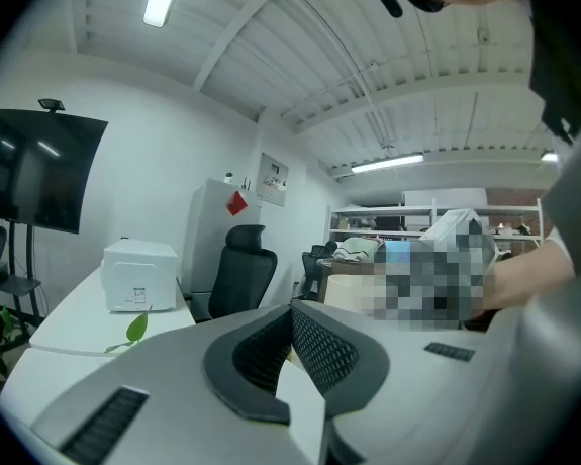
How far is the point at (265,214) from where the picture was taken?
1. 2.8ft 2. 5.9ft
2. 5.9ft

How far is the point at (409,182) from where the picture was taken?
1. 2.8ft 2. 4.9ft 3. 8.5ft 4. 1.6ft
3. 8.5ft

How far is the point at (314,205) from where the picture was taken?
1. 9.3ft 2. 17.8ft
1. 9.3ft

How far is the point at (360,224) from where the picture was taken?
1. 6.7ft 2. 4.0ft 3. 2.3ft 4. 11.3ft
4. 11.3ft

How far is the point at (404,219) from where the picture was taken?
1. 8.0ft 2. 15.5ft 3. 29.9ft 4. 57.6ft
2. 15.5ft

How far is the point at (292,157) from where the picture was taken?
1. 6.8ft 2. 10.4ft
1. 6.8ft

